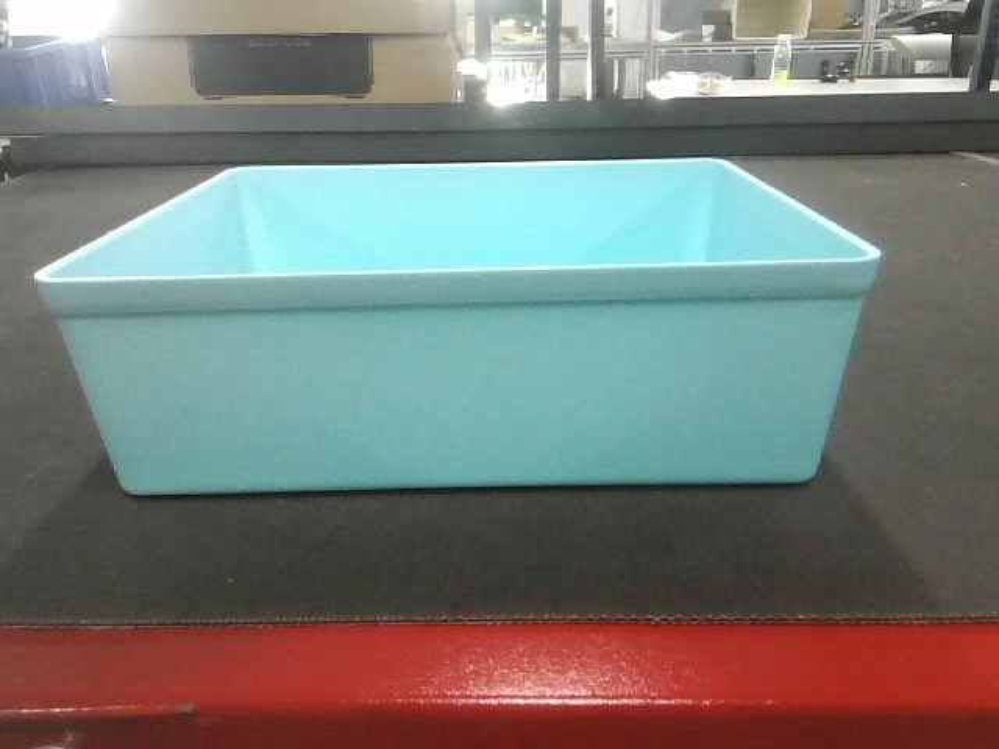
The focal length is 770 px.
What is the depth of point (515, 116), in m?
1.051
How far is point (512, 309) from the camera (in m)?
0.292
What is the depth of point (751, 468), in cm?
32.1
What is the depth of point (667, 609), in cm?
26.1
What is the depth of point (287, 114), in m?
1.069
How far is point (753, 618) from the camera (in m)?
0.257
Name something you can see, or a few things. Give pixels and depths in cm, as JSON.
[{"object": "dark conveyor belt", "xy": [898, 521], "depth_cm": 30.3}, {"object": "dark conveyor back rail", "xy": [824, 125], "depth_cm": 105.0}]
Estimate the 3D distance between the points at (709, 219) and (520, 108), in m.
0.616
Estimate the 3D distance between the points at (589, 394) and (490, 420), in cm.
4.2
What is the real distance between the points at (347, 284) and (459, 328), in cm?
4.6
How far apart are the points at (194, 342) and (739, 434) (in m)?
0.220
